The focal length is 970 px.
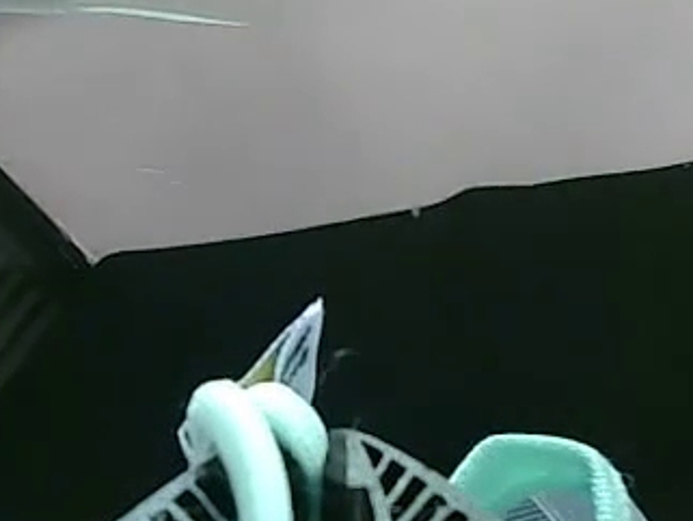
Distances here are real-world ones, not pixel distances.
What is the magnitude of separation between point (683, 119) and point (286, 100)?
24.7cm

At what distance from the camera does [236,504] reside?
0.383 feet

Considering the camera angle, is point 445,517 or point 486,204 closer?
point 445,517

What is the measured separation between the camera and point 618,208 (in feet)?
1.858

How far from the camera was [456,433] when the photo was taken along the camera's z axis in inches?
19.87

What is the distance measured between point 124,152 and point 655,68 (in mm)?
399

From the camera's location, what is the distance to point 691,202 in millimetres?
537

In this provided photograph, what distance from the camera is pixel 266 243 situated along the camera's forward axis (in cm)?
74.9

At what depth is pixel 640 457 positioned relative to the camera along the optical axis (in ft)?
1.434

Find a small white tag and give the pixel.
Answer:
(294, 353)

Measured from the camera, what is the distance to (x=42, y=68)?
0.693 m

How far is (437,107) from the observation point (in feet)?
1.940

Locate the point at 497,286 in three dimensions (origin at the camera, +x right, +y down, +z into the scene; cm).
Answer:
(8.9, 1.5, 57.2)

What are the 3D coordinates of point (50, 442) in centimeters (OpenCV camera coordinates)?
(-21.3, 13.1, 70.7)

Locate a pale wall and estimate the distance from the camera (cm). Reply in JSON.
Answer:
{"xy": [644, 20], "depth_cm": 49.0}

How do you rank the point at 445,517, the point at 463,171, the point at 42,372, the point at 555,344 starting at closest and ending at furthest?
the point at 445,517, the point at 555,344, the point at 463,171, the point at 42,372

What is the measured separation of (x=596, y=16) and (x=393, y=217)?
226 mm

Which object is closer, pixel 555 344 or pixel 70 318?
pixel 555 344

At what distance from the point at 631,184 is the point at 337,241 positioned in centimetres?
21.8
